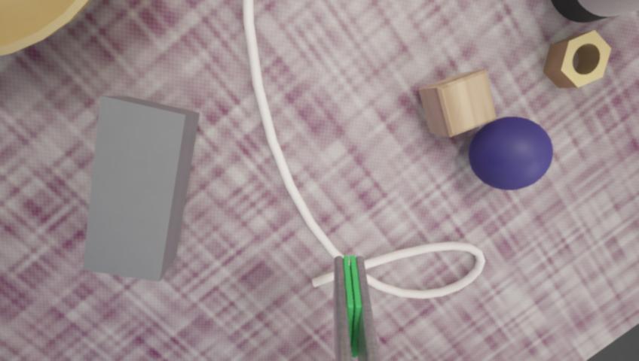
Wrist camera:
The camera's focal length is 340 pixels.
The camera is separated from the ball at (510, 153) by 16.5 cm.
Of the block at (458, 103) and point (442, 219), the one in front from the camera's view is the block at (458, 103).
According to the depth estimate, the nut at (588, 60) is 18.9 cm from the camera.
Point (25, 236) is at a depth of 18.5 cm.
